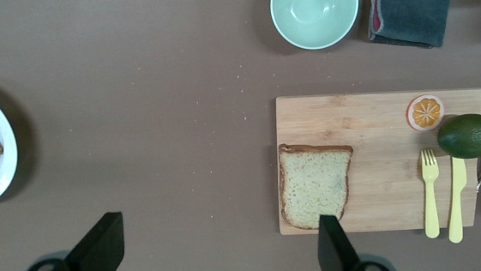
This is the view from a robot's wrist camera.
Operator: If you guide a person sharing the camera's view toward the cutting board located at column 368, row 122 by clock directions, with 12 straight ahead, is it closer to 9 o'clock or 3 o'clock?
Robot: 3 o'clock
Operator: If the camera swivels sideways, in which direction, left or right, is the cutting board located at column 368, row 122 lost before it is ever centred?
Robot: Left
